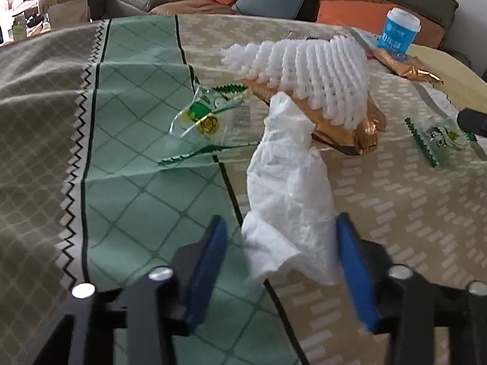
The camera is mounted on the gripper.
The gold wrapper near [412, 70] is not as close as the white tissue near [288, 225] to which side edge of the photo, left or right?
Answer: Left.
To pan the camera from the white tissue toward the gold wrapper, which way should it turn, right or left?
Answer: Right.
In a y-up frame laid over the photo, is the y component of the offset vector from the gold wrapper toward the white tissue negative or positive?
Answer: Negative.
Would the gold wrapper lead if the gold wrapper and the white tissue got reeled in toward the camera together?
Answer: No.
